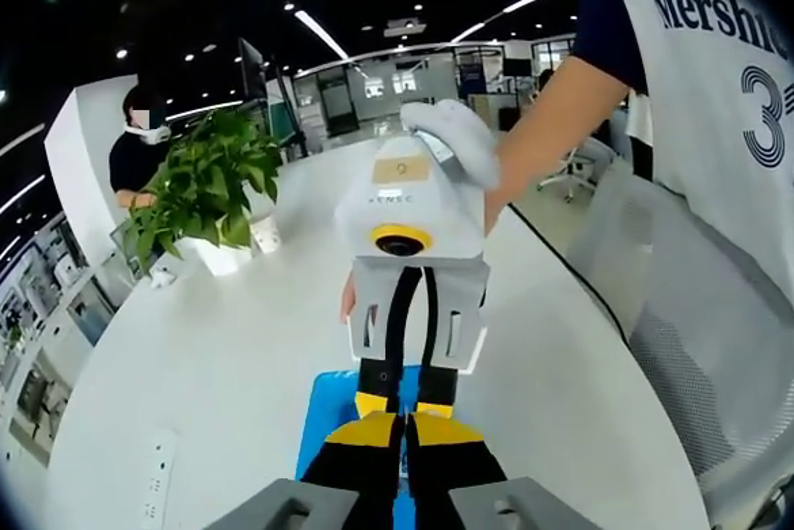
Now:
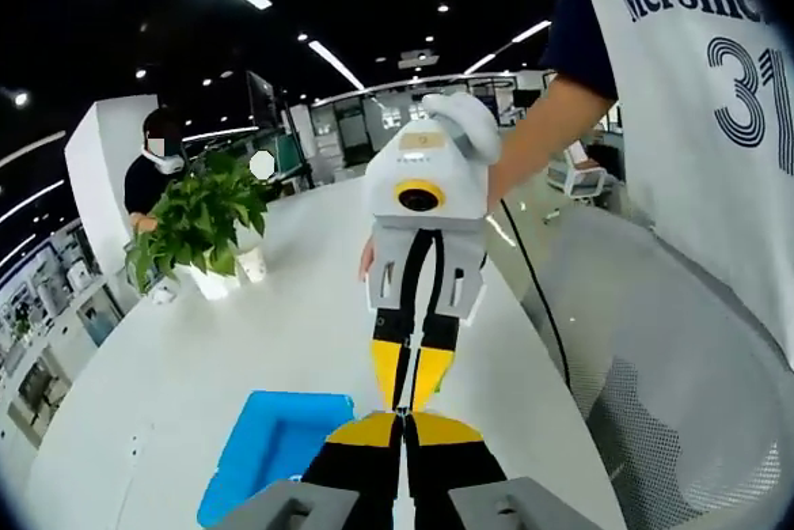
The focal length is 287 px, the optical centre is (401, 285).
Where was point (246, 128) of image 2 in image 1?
[229, 103]
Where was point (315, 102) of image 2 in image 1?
[298, 73]
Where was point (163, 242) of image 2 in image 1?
[165, 216]
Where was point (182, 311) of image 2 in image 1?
[185, 293]
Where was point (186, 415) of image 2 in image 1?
[217, 410]
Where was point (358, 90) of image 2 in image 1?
[342, 59]
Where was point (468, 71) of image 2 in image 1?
[456, 39]
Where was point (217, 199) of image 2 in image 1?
[228, 162]
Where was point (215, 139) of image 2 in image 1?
[197, 116]
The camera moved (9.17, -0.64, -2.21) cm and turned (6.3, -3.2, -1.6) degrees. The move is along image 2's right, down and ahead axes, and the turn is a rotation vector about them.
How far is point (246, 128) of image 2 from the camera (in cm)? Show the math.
Same point in image 1: (229, 103)
Lens distortion: too large to triangulate
Estimated depth ≈ 452.1 cm
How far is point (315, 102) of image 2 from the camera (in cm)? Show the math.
Same point in image 1: (298, 73)
Lens distortion: too large to triangulate
Estimated depth ≈ 496.7 cm
